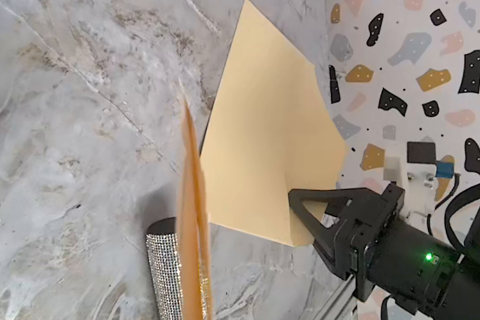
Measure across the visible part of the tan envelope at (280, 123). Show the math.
Real span ≈ 21.6 cm
Edge pixels: (249, 233), (301, 54)
Span in pixels = √((301 - 249)² + (233 - 54)²) = 186 px
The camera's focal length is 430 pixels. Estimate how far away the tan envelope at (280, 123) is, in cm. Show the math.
Distance = focal length × real span / span in pixels = 430 × 21.6 / 186 = 49.9 cm
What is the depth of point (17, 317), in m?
0.27
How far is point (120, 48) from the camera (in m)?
0.32
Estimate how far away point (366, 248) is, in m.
0.34
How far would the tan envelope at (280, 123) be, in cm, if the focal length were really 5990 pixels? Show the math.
Distance = focal length × real span / span in pixels = 5990 × 21.6 / 186 = 695.6 cm
